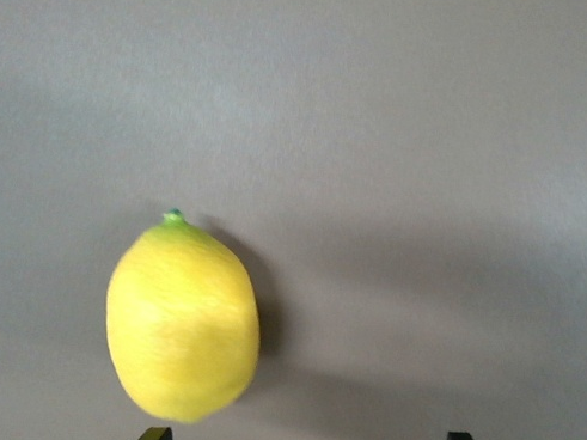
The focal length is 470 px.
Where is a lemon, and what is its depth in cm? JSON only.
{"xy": [183, 318], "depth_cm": 18.3}
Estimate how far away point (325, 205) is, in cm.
22.6
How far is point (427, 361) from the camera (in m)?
0.240
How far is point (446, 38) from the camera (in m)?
0.211
